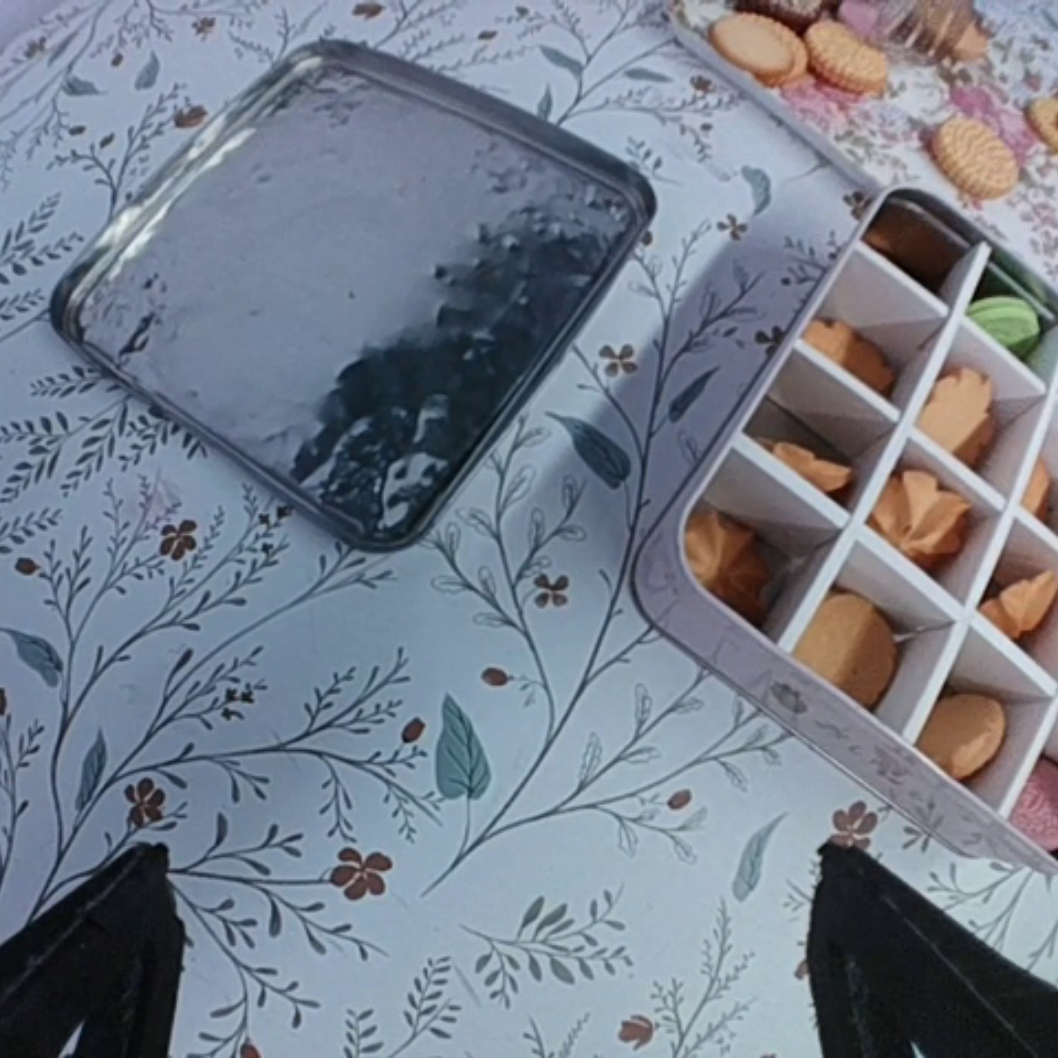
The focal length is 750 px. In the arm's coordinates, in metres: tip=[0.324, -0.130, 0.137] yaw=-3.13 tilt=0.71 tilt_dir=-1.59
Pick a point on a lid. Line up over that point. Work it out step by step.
Lid: at (362, 265)
Spot straight below the gripper: (484, 800)
Error right in the image ≈ -0.046 m
Error up in the image ≈ 0.188 m
Image right, in the arm's axes = (cos(yaw), sin(yaw)) = (cos(-3.13), sin(-3.13)) = (-1.000, -0.012)
Image up, in the arm's axes = (-sin(yaw), cos(yaw)) = (0.012, -1.000)
Move = error right × image right + error up × image up = -0.046 × (-1.000, -0.012) + 0.188 × (0.012, -1.000) = (0.048, -0.187) m
Goal = tip + move = (0.324, -0.130) + (0.048, -0.187) = (0.372, -0.317) m
Length of the move = √(0.048² + (-0.187)²) = 0.193 m
Lined up already (within 0.02 m)? 0.193 ≥ 0.02, so no
